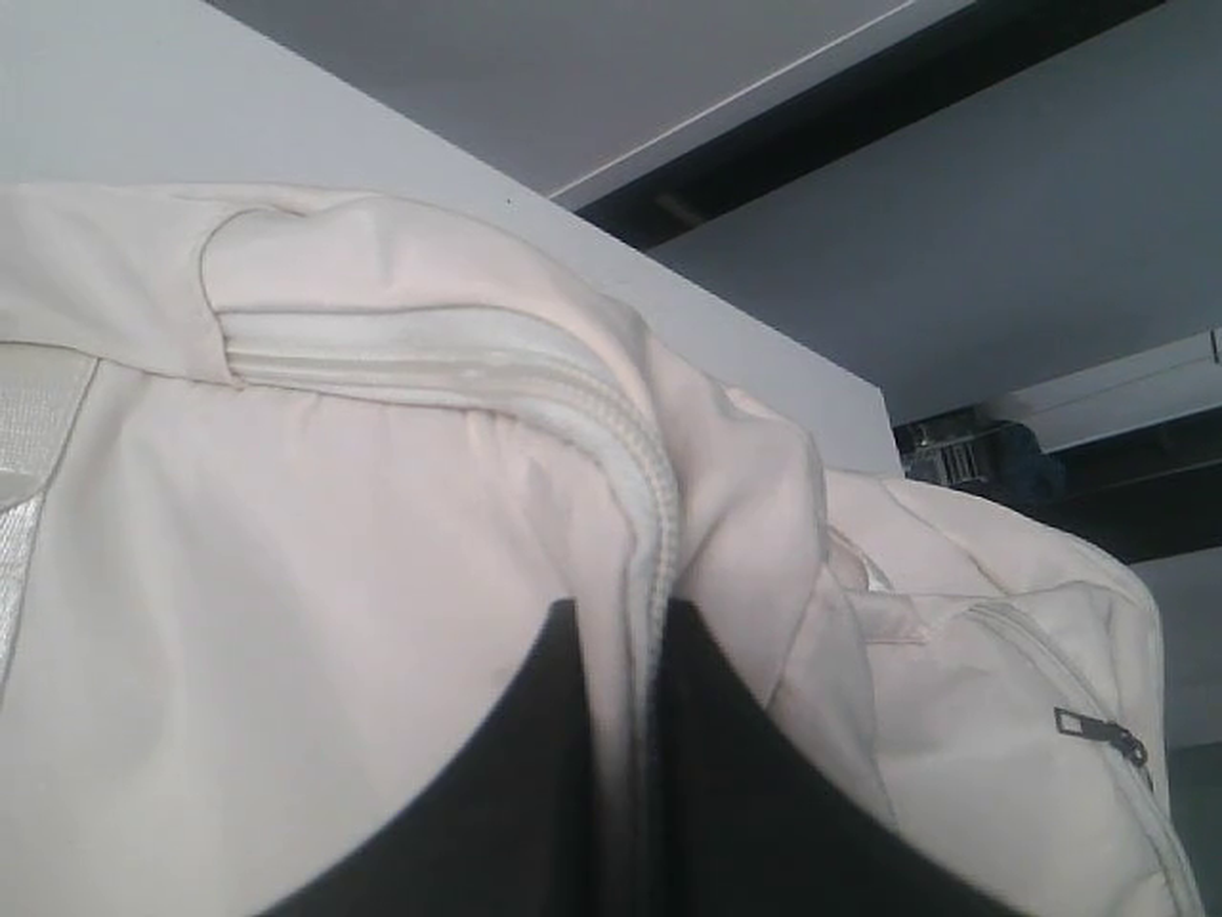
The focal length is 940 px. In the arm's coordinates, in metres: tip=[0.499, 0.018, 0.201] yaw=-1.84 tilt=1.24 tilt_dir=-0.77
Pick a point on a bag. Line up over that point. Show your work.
Bag: at (218, 746)
Going straight down, the gripper lands at: (37, 821)
Gap right in the image ≈ 0.020 m
Gap up in the image ≈ 0.016 m
Image right, in the arm's axes = (cos(yaw), sin(yaw)) = (cos(-1.84), sin(-1.84)) = (-0.266, -0.964)
Image up, in the arm's axes = (-sin(yaw), cos(yaw)) = (0.964, -0.266)
Move = gap right · image right + gap up · image up = 0.020 · (-0.266, -0.964) + 0.016 · (0.964, -0.266) = (0.010, -0.024) m
Target = tip + move = (0.499, 0.018) + (0.010, -0.024) = (0.509, -0.006) m
Distance to move = √(0.010² + (-0.024)²) = 0.026 m
Lined up before the move (within 0.02 m)? 0.026 ≥ 0.02, so no
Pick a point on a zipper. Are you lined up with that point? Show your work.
Zipper: at (1007, 621)
Going straight down, the gripper lands at: (37, 821)
Gap right in the image ≈ 0.306 m
Gap up in the image ≈ 0.119 m
Image right, in the arm's axes = (cos(yaw), sin(yaw)) = (cos(-1.84), sin(-1.84)) = (-0.266, -0.964)
Image up, in the arm's axes = (-sin(yaw), cos(yaw)) = (0.964, -0.266)
Move = gap right · image right + gap up · image up = 0.306 · (-0.266, -0.964) + 0.119 · (0.964, -0.266) = (0.033, -0.327) m
Target = tip + move = (0.499, 0.018) + (0.033, -0.327) = (0.532, -0.309) m
Distance to move = √(0.033² + (-0.327)²) = 0.329 m
Lined up (within 0.02 m)? 0.329 ≥ 0.02, so no
